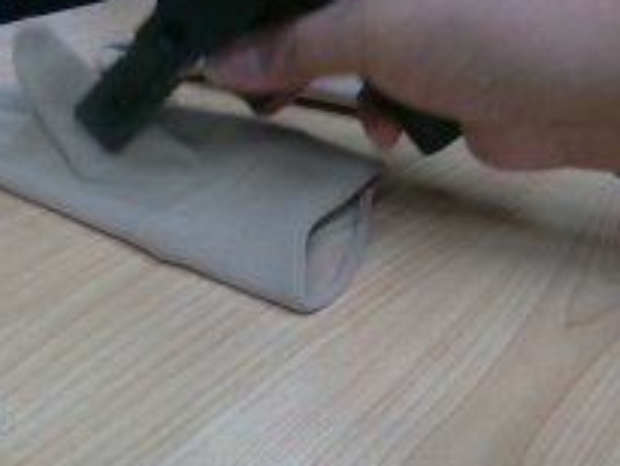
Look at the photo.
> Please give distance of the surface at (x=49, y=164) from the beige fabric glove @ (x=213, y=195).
0.077 m
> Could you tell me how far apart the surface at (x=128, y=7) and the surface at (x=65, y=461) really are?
0.480 m
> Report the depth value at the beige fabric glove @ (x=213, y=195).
0.262 m
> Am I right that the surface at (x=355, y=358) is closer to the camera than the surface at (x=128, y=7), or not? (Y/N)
Y
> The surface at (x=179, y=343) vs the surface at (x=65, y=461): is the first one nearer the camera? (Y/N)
N
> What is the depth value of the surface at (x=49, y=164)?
0.278 m
